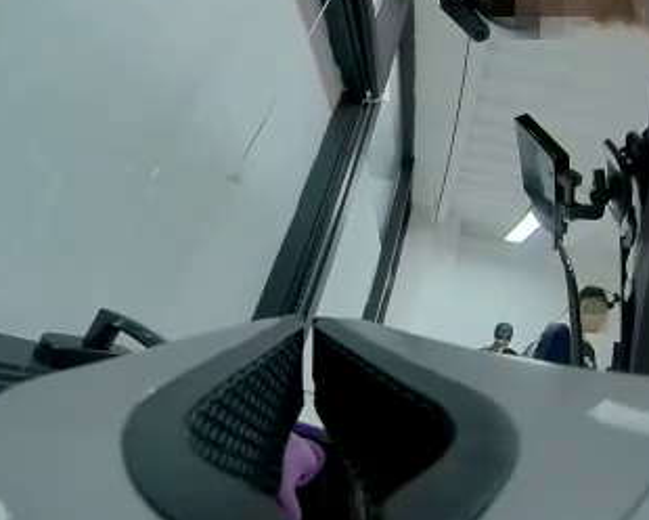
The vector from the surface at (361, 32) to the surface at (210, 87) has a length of 42.1cm.
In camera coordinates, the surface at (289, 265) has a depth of 75.3cm.
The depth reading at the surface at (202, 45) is 32.7cm.
